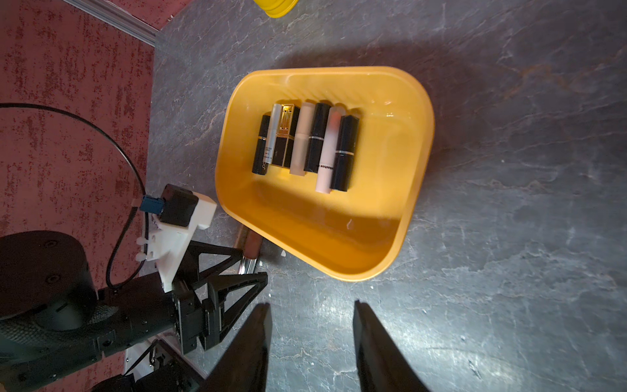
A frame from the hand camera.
**Question:** How far do I need to slide sideways to line up with the pale pink tube located at (327,157) in cm? Just the number. Positive means left.
**Answer:** -1.9

**Question:** How far ahead of your fingertips is the pale pink tube located at (327,157), counting only the way the gripper faces in cm? Just the number.
**Answer:** 17.7

